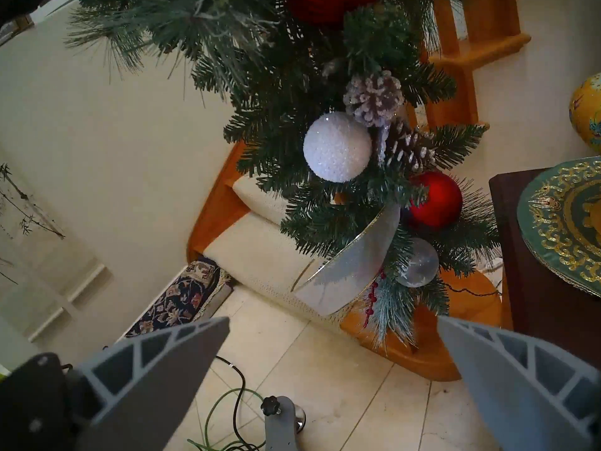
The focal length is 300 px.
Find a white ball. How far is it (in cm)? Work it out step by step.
Position in the image: (337, 147)
Endpoints: (310, 127), (364, 168)
Apparent span = √((364 - 310)² + (168 - 127)²) = 68 px
Real span ≈ 6.6 cm
Distance from the camera = focal length × real span / apparent span = 300 × 6.6 / 68 = 29.1 cm
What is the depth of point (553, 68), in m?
0.747
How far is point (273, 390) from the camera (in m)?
1.078
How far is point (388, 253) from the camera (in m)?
0.394
